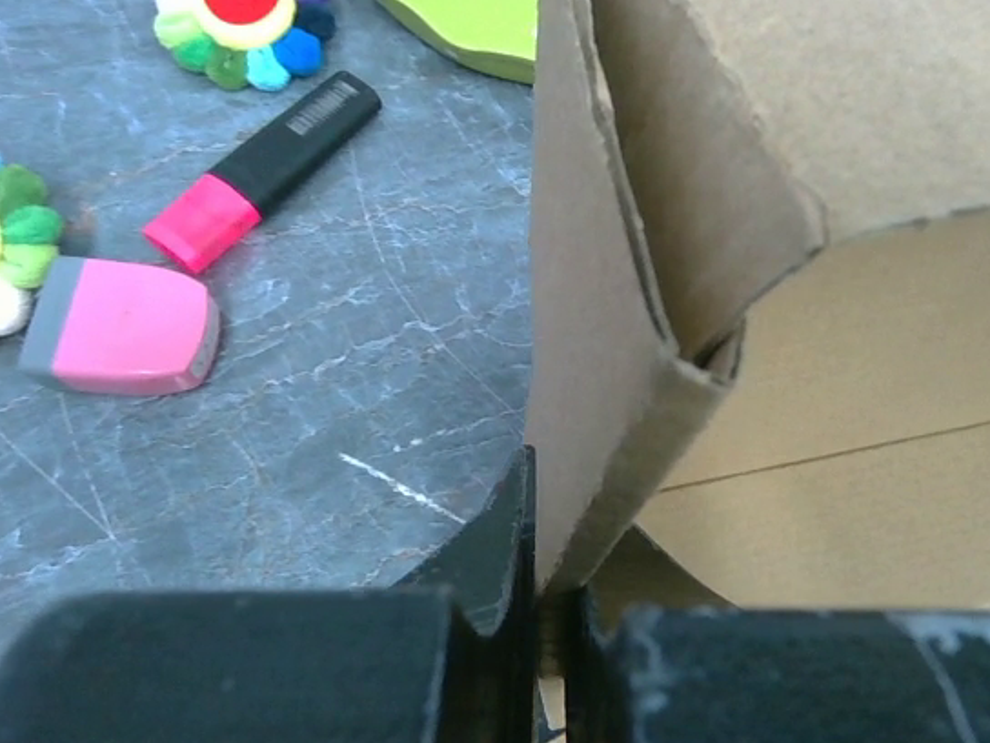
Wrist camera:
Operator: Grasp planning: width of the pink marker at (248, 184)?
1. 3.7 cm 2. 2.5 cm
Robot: 2.
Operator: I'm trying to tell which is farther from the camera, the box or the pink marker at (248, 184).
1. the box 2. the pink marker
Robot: 2.
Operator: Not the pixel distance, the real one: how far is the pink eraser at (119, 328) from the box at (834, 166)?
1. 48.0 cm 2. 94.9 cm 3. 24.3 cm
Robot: 3.
